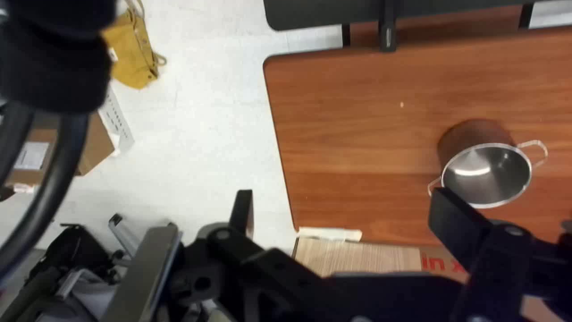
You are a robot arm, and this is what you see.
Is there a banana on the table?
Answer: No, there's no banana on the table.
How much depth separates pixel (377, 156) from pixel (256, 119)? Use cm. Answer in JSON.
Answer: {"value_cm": 95}
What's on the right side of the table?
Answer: A metal pot
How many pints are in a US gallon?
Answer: There are 8 pints in a US gallon.
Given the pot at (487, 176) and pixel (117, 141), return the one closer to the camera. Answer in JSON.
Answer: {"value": "pot at (487, 176)"}
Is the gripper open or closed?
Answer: The gripper is open.
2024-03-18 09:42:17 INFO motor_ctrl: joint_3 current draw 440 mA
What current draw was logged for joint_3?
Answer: 440 mA
